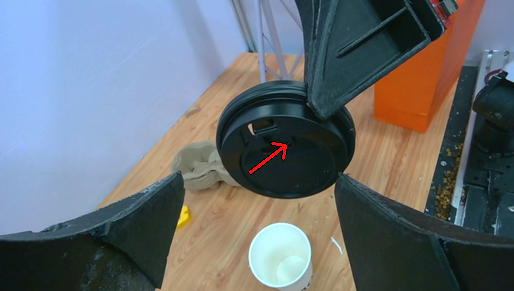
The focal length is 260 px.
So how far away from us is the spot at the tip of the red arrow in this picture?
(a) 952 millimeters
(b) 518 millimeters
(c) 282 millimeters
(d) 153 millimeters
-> (d) 153 millimeters
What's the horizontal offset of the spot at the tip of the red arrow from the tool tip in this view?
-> right 15 millimeters
